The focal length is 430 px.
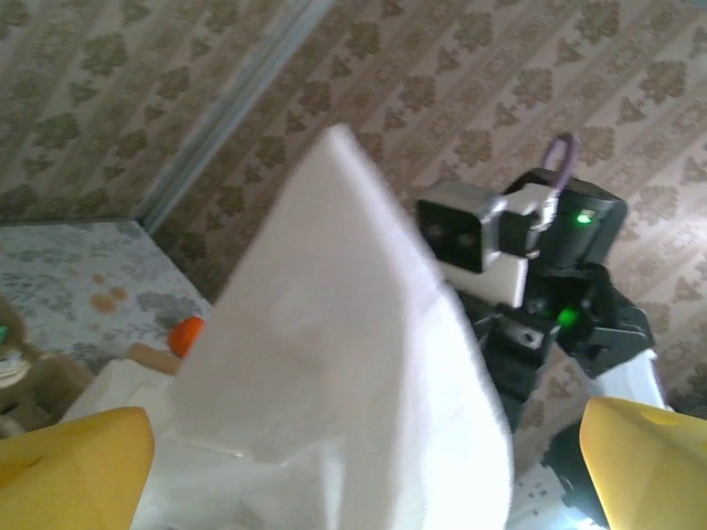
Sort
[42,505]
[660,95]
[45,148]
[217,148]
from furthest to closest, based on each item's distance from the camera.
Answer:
[217,148]
[660,95]
[45,148]
[42,505]

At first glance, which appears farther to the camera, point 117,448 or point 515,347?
point 515,347

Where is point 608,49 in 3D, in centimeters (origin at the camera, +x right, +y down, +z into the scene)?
(40.7, -35.2, 69.1)

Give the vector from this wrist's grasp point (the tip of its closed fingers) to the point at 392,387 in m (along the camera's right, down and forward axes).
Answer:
(0.007, -0.004, 0.012)

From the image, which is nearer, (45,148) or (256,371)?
(256,371)

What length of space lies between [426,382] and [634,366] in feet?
1.063

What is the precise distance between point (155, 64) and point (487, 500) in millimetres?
737

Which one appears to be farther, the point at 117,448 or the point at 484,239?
the point at 484,239

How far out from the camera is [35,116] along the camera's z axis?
567mm

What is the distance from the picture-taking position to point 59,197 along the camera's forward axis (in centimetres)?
71.3

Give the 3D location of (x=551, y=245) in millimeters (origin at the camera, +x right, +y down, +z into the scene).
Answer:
(127, -13, 281)

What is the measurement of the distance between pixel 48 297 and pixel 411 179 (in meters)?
0.606

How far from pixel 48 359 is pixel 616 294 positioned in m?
0.529

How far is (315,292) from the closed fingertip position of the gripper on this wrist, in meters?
0.040

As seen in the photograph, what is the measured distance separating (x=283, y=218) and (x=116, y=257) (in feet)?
2.462

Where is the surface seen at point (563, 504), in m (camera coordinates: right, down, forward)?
(0.222, 0.256, 0.457)

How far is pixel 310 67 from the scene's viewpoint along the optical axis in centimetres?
81.3

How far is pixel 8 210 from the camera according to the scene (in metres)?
0.652

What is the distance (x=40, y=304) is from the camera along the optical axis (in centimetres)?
57.9

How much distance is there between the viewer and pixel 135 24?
57.3 cm

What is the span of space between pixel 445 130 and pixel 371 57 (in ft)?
0.628

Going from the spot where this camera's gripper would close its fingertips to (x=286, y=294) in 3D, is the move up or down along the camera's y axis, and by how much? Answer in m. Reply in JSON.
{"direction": "up", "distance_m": 0.026}

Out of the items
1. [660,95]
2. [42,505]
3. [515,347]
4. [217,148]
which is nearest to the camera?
[42,505]

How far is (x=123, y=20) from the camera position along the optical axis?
0.556 metres

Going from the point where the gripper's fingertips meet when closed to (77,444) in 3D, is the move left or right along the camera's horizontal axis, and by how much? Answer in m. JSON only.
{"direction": "left", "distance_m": 0.050}

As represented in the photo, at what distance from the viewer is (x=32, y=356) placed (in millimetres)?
426

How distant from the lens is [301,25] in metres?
0.792
